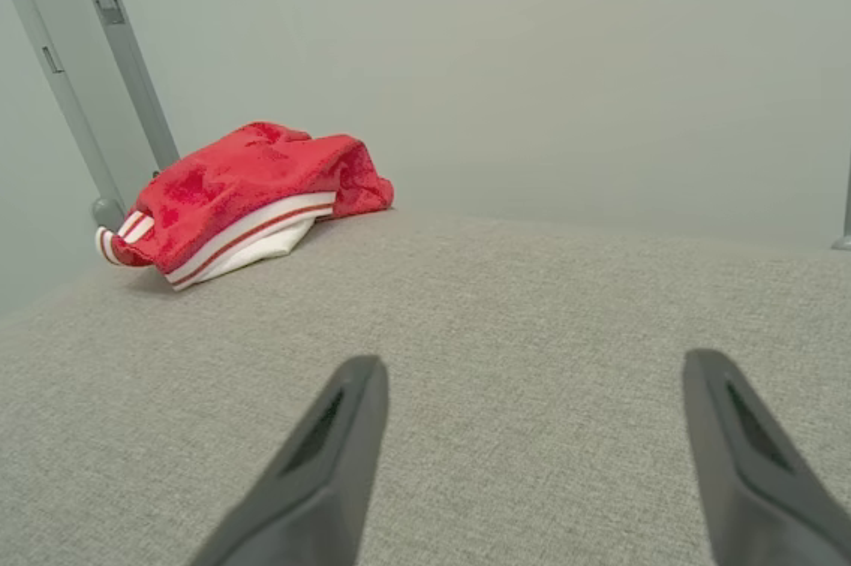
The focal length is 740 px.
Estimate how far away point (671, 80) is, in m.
0.697
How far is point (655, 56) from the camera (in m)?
0.693
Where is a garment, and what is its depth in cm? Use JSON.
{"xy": [225, 211], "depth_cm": 48.3}
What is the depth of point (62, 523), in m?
0.300
